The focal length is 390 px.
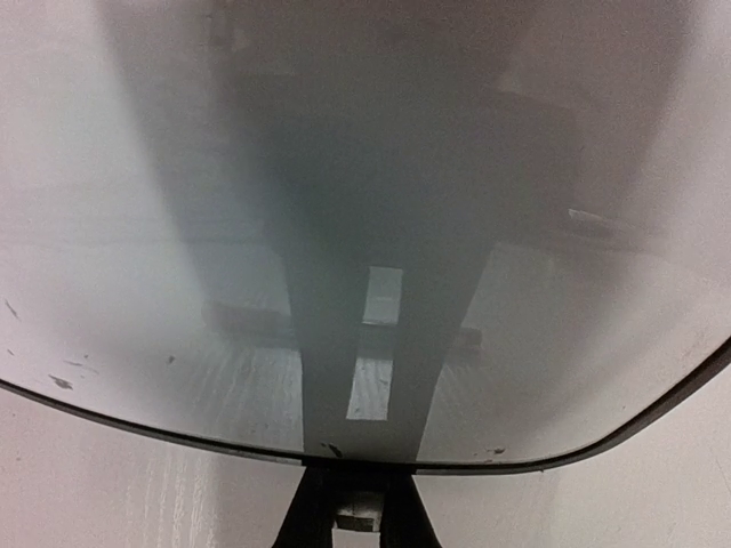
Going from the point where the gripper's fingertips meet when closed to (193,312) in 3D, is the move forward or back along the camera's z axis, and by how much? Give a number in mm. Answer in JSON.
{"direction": "back", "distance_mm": 25}

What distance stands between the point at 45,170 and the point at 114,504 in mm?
112

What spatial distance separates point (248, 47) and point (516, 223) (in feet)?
0.132

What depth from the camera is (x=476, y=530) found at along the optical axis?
3.78 inches

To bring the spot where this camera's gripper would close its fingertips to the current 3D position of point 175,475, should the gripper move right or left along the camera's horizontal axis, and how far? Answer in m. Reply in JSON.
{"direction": "left", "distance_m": 0.062}

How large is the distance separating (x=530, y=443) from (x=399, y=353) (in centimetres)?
5.5

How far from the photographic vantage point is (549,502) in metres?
0.097

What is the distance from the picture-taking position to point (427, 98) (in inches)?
1.58

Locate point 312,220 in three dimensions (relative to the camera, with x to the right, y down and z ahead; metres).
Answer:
(-0.006, -0.008, 0.053)

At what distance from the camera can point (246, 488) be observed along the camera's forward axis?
104 millimetres

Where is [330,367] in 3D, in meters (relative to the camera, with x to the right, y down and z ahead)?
(-0.005, 0.018, 0.075)

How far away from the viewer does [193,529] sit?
0.100 meters

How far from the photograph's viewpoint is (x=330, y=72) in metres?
0.039

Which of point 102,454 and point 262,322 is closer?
point 262,322

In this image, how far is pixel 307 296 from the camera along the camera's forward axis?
63 mm

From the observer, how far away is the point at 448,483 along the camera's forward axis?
0.325 ft

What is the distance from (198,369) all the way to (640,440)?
0.133 meters

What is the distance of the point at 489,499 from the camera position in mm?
98

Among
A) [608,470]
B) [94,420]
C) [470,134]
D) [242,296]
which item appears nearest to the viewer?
[470,134]

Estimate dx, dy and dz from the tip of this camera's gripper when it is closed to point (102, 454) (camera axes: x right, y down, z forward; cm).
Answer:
(-9.3, 1.3, 1.6)

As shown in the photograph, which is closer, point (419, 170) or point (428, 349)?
point (419, 170)

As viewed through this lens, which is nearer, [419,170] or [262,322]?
[419,170]

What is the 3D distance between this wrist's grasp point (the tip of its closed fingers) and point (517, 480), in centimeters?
4.6

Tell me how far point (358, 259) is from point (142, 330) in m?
0.051

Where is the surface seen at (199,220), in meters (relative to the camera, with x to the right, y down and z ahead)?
(-0.024, -0.008, 0.055)

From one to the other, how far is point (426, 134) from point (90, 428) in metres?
0.146

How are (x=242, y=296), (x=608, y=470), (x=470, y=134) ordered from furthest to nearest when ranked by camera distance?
1. (x=608, y=470)
2. (x=242, y=296)
3. (x=470, y=134)
